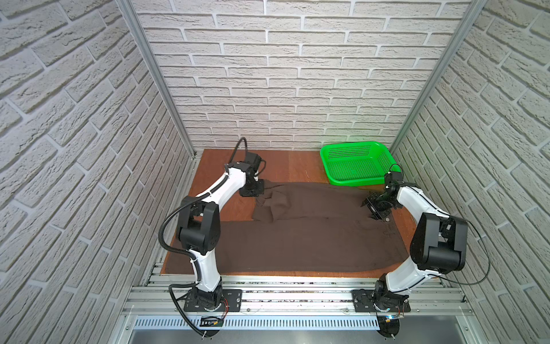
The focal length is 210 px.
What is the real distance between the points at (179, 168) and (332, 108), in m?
0.879
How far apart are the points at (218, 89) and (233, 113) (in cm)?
13.8
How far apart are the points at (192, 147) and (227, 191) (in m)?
0.771
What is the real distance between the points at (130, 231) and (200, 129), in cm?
61.4
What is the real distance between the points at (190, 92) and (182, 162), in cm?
39.2
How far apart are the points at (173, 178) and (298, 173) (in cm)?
66.3
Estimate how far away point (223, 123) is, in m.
1.129
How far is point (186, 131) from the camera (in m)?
1.146
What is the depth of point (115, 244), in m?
0.687
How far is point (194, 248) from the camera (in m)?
0.540
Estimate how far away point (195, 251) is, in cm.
53.6
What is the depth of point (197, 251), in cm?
53.3
